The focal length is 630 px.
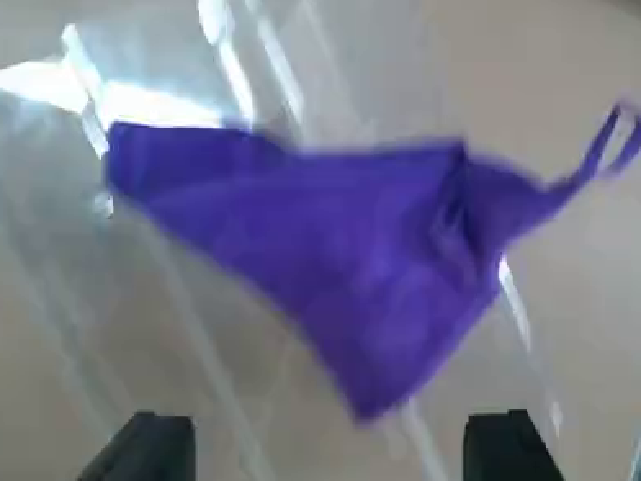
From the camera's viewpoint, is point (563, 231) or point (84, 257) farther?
point (563, 231)

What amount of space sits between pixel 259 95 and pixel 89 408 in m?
0.235

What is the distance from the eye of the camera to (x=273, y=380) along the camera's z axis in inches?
17.89

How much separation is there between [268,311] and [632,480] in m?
0.360

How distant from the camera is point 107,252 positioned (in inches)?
16.57

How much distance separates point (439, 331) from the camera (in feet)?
1.015

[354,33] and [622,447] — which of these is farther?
[622,447]

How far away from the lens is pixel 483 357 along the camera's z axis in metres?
0.490

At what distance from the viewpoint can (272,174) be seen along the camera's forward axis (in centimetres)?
30.5

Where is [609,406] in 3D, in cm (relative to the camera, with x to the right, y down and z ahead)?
(24.6, 14.2, 52.3)

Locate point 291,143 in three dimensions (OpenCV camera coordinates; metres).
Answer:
(-0.019, -0.067, 0.439)

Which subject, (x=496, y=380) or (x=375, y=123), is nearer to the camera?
(x=375, y=123)

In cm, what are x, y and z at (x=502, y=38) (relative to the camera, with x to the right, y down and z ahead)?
(13.8, -15.3, 46.6)

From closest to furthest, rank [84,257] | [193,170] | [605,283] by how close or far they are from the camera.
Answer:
[193,170] < [84,257] < [605,283]

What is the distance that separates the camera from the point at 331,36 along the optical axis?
43.7cm

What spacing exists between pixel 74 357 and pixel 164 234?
9.7 cm

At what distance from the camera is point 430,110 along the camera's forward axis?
459 millimetres

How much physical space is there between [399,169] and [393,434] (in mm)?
255

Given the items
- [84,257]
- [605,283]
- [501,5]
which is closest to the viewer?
[84,257]

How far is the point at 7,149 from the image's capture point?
402mm

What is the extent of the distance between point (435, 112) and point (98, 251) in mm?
252

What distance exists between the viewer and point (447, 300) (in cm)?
30.4

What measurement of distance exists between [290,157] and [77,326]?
0.206m
